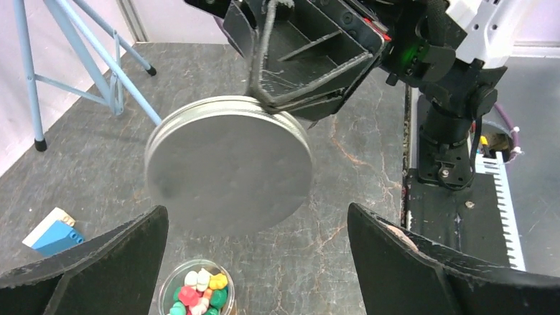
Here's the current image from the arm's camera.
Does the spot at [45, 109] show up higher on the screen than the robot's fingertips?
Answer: yes
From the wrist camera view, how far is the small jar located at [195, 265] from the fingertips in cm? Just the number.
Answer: 25.7
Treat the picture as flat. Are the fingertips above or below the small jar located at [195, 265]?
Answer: above
